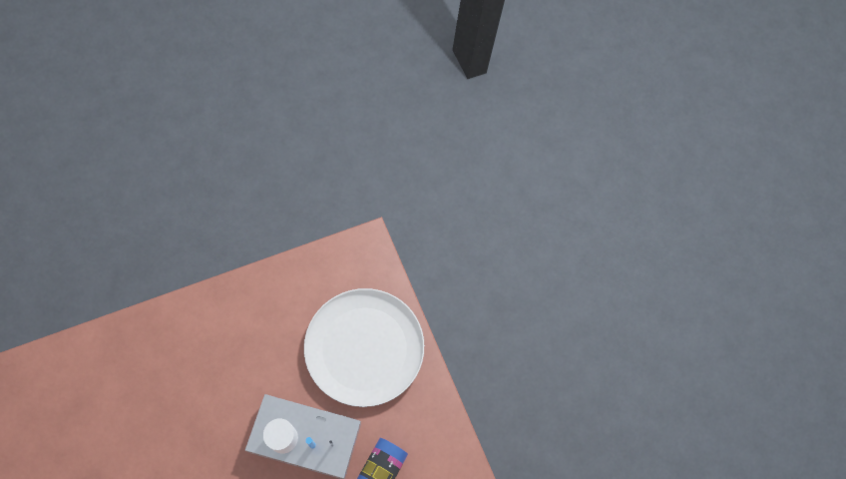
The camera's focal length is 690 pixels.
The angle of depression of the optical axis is 67 deg.
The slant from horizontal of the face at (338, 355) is 0 deg.
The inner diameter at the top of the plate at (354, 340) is 17.3 cm.
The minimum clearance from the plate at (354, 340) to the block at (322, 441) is 1.9 cm.
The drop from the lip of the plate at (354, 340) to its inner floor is 1.8 cm.
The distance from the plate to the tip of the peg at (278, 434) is 5.3 cm.
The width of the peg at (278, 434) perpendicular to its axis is 3.9 cm.
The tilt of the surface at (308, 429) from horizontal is 0 deg.
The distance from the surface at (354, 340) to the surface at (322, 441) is 15.8 cm.
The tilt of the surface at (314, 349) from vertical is 66 deg.
